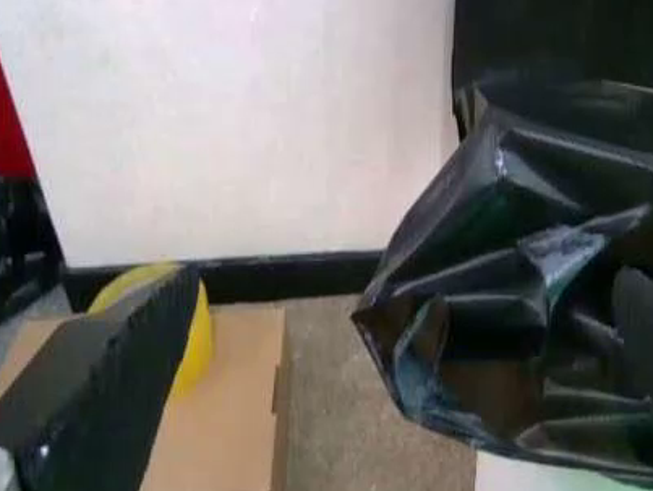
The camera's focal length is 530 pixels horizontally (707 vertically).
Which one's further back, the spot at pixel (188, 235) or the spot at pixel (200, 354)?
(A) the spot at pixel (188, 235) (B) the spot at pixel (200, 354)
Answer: A
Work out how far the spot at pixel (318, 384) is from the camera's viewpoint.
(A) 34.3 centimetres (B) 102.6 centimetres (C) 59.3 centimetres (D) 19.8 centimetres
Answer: C
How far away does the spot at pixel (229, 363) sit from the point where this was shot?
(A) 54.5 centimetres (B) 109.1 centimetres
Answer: A
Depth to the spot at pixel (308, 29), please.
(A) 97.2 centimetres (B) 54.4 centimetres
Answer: B
